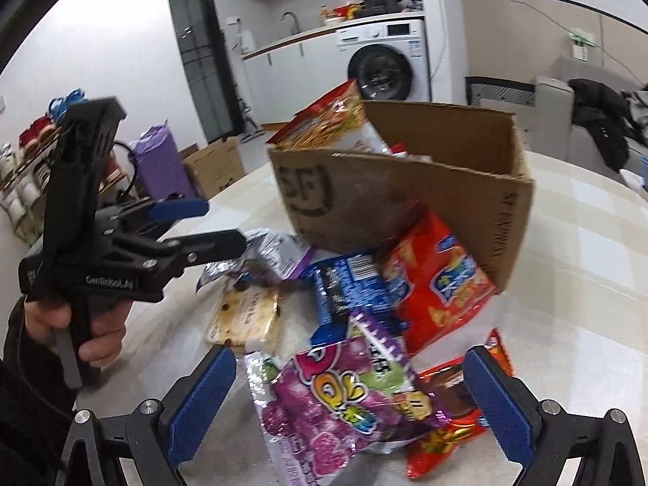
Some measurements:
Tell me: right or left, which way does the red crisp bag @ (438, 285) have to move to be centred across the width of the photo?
left
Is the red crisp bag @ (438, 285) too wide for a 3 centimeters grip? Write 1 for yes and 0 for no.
1
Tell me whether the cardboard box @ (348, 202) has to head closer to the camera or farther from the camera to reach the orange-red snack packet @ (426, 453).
closer
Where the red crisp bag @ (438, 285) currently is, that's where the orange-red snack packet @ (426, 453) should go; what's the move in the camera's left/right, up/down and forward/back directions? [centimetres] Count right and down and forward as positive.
(1.3, -8.6, 4.0)
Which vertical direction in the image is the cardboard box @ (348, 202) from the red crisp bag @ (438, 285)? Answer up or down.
up
